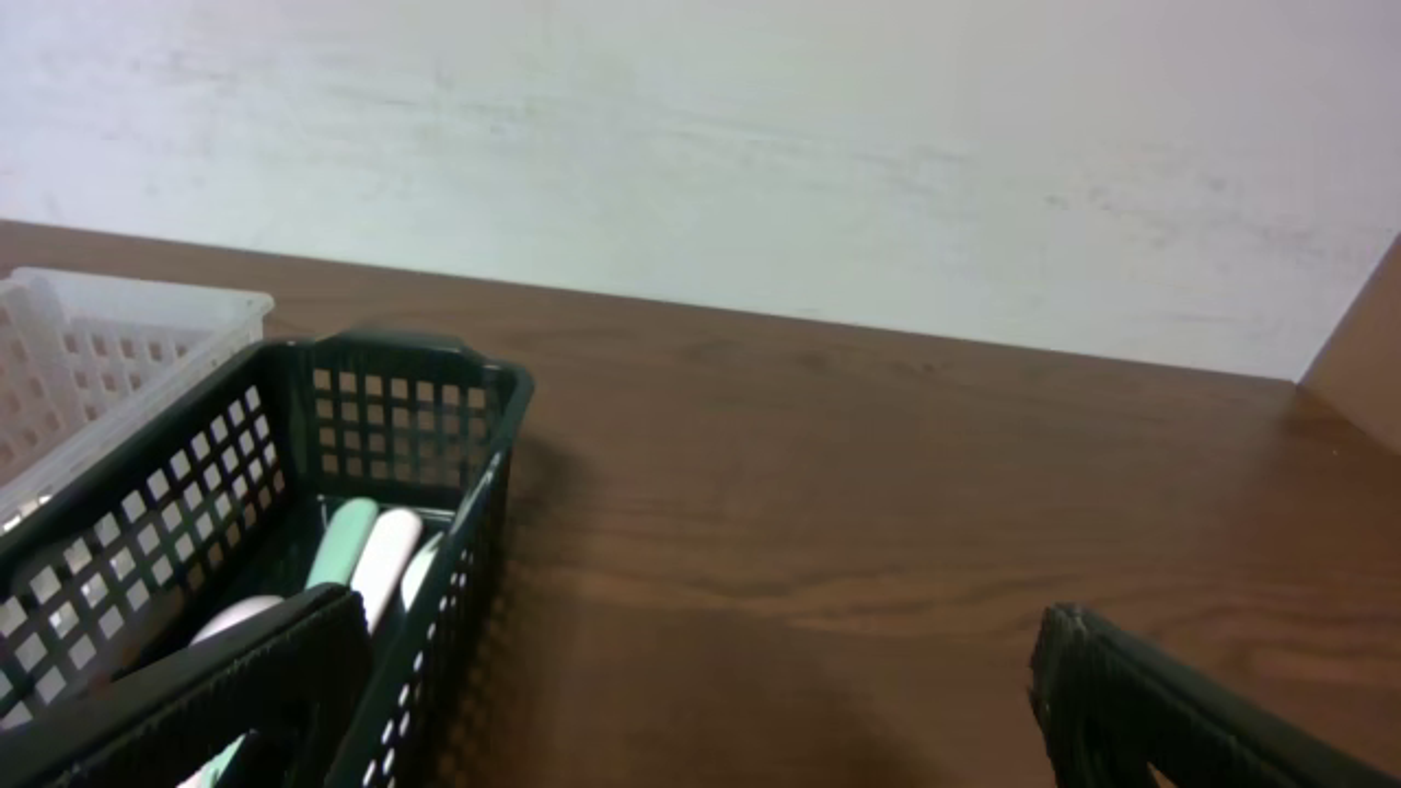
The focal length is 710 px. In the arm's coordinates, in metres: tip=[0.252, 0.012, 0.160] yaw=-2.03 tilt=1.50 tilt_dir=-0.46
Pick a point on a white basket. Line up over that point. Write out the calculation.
White basket: pixel (110, 338)
Where the gripper would land: below the picture
Error right in the picture ≈ -0.280 m
Error up in the picture ≈ 0.241 m
Picture right, in the arm's axes = (cos(yaw), sin(yaw)) = (cos(-2.03), sin(-2.03)) = (-0.443, -0.896)
Picture up, in the arm's axes = (-sin(yaw), cos(yaw)) = (0.896, -0.443)
Move = error right * picture right + error up * picture up = -0.280 * (-0.443, -0.896) + 0.241 * (0.896, -0.443) = (0.340, 0.144) m
Target = tip + move = (0.252, 0.012) + (0.340, 0.144) = (0.592, 0.156) m
Distance to move = sqrt(0.340^2 + 0.144^2) = 0.369 m
Lined up before moving (within 0.02 m)? 0.369 >= 0.02, so no
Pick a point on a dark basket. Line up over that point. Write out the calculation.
Dark basket: pixel (342, 416)
Where the gripper would land: below the picture
Error right in the picture ≈ -0.160 m
Error up in the picture ≈ 0.219 m
Picture right, in the arm's axes = (cos(yaw), sin(yaw)) = (cos(-2.03), sin(-2.03)) = (-0.443, -0.896)
Picture up, in the arm's axes = (-sin(yaw), cos(yaw)) = (0.896, -0.443)
Move = error right * picture right + error up * picture up = -0.160 * (-0.443, -0.896) + 0.219 * (0.896, -0.443) = (0.267, 0.046) m
Target = tip + move = (0.252, 0.012) + (0.267, 0.046) = (0.519, 0.058) m
Distance to move = sqrt(0.267^2 + 0.046^2) = 0.271 m
Lined up before moving (within 0.02 m)? 0.271 >= 0.02, so no
